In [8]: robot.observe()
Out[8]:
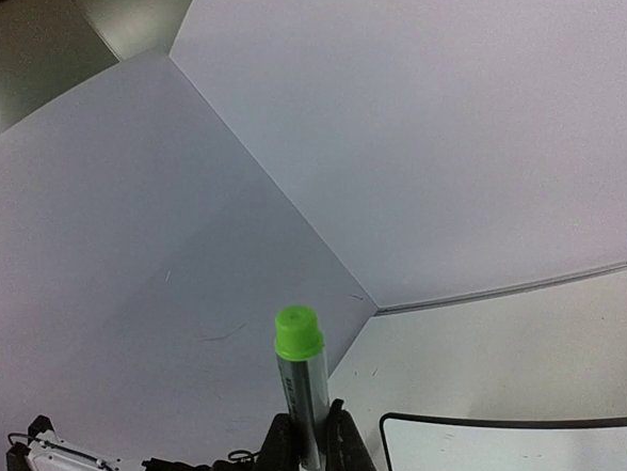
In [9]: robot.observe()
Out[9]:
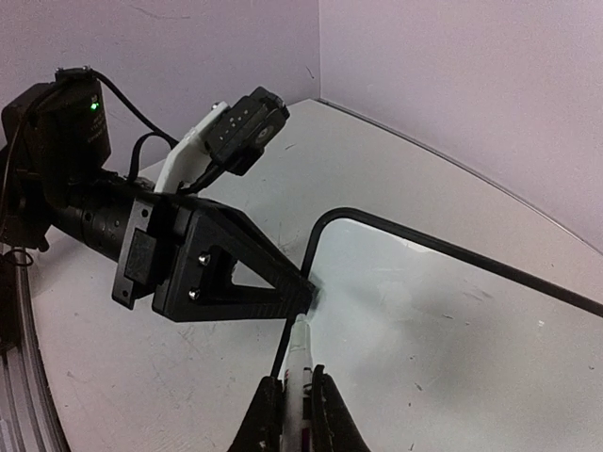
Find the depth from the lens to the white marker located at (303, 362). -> About 9.5 cm.
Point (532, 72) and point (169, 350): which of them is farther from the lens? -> Point (532, 72).
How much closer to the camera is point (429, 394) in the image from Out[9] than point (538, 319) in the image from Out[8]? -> 39.0 cm.
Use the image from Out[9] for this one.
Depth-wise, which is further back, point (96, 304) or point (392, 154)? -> Point (392, 154).
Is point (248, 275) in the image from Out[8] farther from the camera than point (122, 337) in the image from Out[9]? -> Yes.
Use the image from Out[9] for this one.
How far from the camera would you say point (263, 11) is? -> About 57.5 cm.
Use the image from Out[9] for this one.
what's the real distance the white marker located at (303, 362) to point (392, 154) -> About 52.6 cm.
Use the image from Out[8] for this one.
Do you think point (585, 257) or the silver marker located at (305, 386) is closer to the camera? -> The silver marker located at (305, 386).
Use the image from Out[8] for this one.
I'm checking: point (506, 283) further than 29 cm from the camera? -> Yes.
